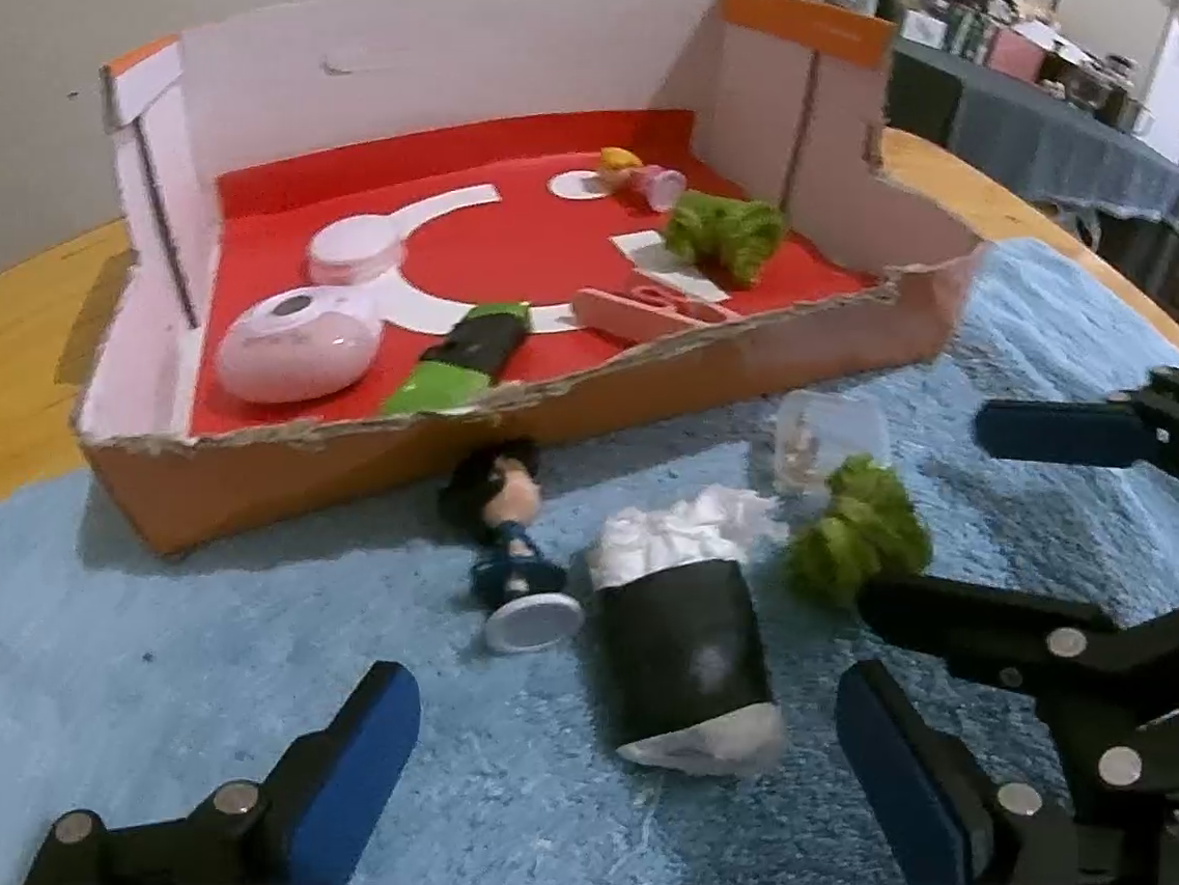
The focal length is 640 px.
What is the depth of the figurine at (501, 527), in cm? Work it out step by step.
Actual size ≈ 4.9 cm
Edge pixels: (480, 449), (536, 650)
Size in the image = √((536 − 480)² + (650 − 449)²) = 209 px
Depth = focal length × actual size / size in the image = 640 × 4.9 / 209 = 15.0 cm
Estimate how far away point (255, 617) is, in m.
0.13
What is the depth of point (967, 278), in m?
0.18
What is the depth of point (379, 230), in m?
0.22
